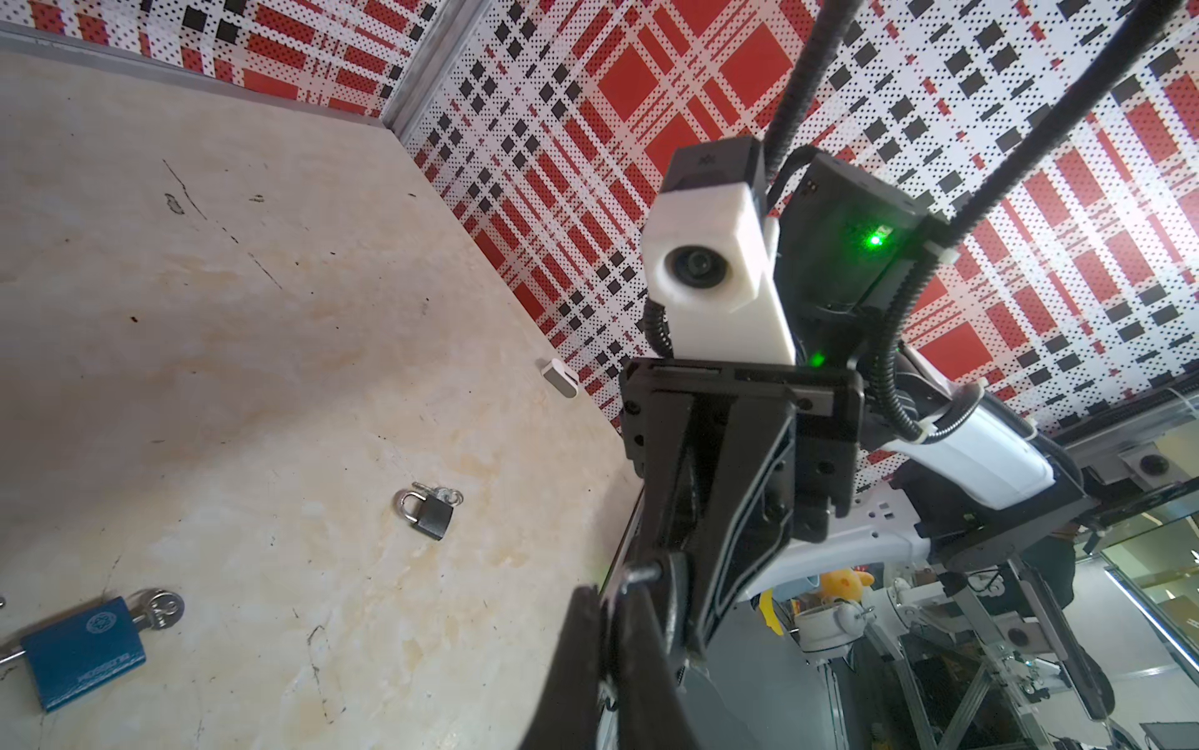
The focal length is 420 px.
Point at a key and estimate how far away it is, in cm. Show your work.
Position in the image: (439, 498)
Opposite edges: (404, 492), (451, 517)
Apparent size = sqrt((451 - 404)^2 + (517 - 492)^2) = 53 px
Actual size ≈ 5.0 cm
Depth = focal length * actual size / apparent size = 420 * 5.0 / 53 = 39.6 cm
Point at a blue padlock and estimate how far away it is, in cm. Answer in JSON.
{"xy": [106, 649], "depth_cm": 22.2}
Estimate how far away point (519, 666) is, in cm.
39.5
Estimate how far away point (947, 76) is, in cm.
52.1
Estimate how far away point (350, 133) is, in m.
0.62
